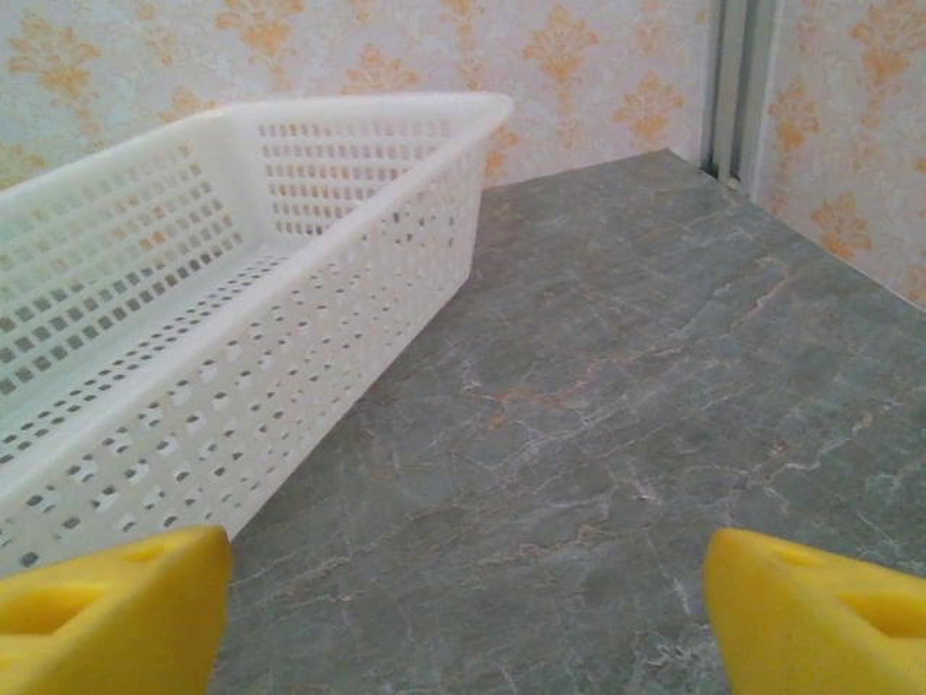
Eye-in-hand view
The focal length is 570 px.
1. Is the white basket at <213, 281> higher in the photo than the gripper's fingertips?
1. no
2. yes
2
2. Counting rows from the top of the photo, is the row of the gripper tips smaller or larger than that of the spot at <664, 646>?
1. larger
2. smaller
2
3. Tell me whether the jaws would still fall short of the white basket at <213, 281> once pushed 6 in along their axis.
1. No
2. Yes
2
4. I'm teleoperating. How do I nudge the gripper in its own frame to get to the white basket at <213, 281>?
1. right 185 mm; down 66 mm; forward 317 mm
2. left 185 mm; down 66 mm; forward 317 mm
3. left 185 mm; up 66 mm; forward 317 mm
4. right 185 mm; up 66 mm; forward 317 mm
2
